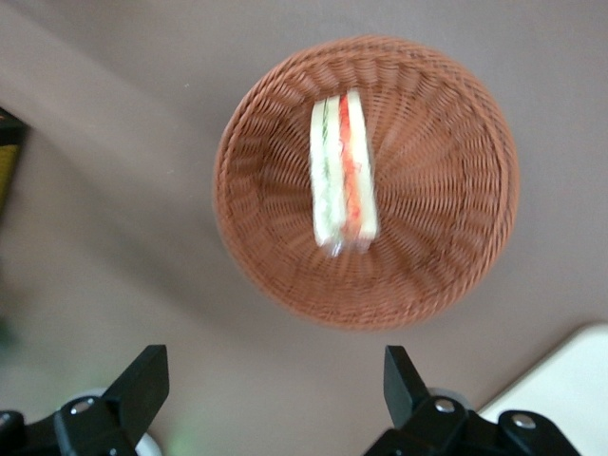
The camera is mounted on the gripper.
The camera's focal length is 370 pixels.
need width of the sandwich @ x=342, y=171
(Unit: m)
~0.054 meters.
